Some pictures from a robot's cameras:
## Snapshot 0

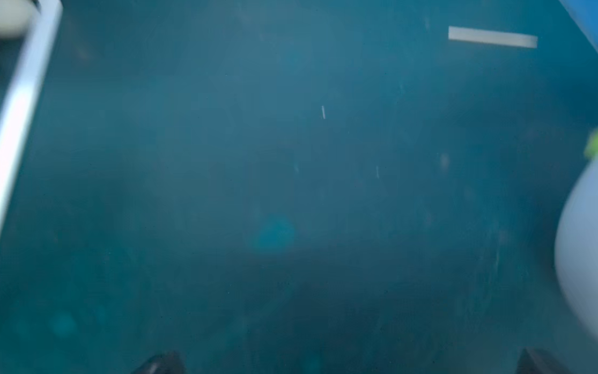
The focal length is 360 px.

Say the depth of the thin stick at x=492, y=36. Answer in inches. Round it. 9
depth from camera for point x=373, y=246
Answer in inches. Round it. 7
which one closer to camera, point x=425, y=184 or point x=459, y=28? point x=425, y=184
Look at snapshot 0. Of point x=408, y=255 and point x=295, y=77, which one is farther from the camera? point x=295, y=77
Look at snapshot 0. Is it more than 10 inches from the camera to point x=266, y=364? no
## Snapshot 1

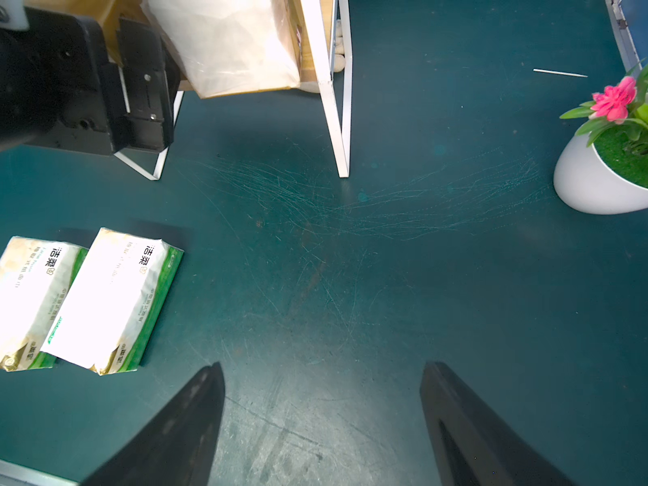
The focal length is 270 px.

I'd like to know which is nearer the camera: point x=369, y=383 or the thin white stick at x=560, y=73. point x=369, y=383
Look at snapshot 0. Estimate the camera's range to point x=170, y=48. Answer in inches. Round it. 9
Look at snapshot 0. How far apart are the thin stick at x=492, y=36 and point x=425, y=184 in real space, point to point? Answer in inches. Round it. 5
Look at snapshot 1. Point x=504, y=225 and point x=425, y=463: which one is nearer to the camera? point x=425, y=463
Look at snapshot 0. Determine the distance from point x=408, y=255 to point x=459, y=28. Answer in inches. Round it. 7
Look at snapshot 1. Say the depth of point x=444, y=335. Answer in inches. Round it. 12
